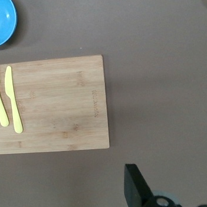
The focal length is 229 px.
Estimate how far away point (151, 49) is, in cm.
53.8
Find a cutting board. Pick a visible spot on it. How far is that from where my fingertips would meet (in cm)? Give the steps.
Where the fingertips would meet: at (57, 169), depth ≈ 16.4 cm
Cutting board: at (43, 103), depth ≈ 57.6 cm
Forward = object depth − fingertip depth = 57.6 − 16.4 = 41.2 cm
Right of the fingertips ≈ -6.0 cm
Down from the fingertips ≈ -1.0 cm
Distance = √(forward² + right² + down²) = √(41.2² + (-6.0)² + (-1.0)²) = 41.6 cm
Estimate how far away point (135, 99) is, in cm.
56.5
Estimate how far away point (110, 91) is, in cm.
56.6
